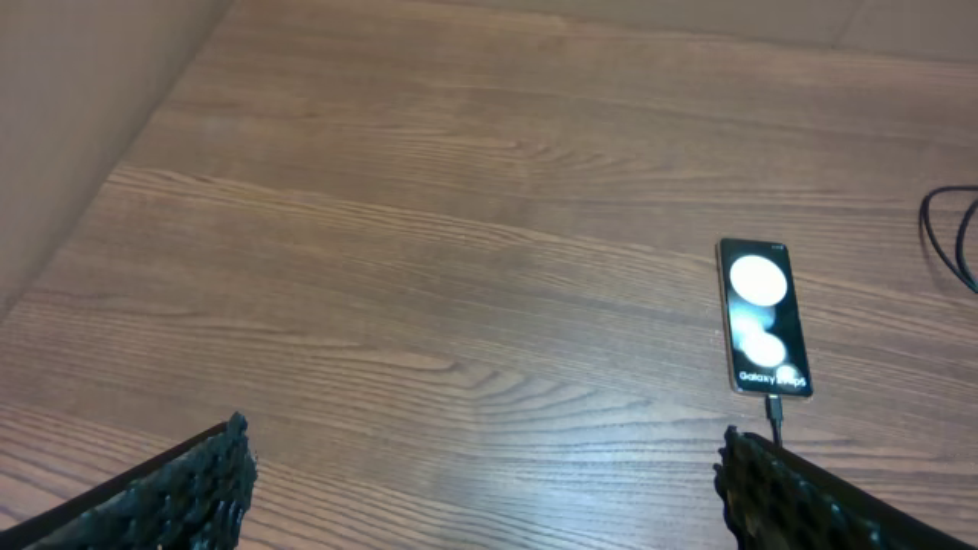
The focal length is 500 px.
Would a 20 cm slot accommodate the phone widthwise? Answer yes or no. yes
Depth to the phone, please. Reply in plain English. 48.4 cm from the camera.
